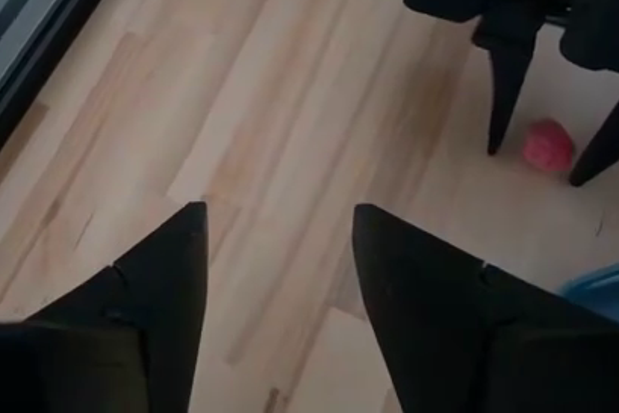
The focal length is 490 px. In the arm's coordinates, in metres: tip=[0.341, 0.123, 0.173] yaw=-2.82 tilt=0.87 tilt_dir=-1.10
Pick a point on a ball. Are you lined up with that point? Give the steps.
Ball: pixel (548, 144)
Where the gripper would land, going straight down: (315, 341)
Error right in the image ≈ 0.134 m
Error up in the image ≈ 0.092 m
Image right, in the arm's axes = (cos(yaw), sin(yaw)) = (cos(-2.82), sin(-2.82)) = (-0.949, -0.316)
Image up, in the arm's axes = (-sin(yaw), cos(yaw)) = (0.316, -0.949)
Move = error right * image right + error up * image up = 0.134 * (-0.949, -0.316) + 0.092 * (0.316, -0.949) = (-0.098, -0.130) m
New position = tip + move = (0.341, 0.123) + (-0.098, -0.130) = (0.243, -0.007) m
Distance to move = sqrt((-0.098)^2 + (-0.130)^2) = 0.163 m
Lined up (within 0.02 m)? 0.163 >= 0.02, so no
